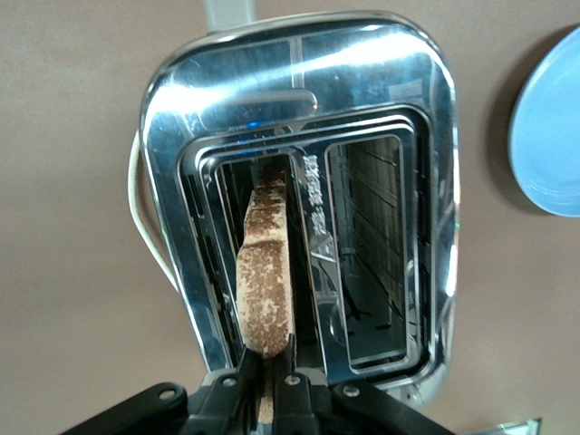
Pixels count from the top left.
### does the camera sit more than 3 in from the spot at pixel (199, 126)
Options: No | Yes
Yes

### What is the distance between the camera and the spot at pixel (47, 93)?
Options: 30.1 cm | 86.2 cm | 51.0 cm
30.1 cm

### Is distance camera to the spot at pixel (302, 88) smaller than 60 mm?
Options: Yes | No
No

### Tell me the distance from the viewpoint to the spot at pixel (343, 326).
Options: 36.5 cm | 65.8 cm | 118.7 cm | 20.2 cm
20.2 cm

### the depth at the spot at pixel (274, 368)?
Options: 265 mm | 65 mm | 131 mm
131 mm

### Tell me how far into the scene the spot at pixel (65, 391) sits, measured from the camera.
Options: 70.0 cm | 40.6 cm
40.6 cm

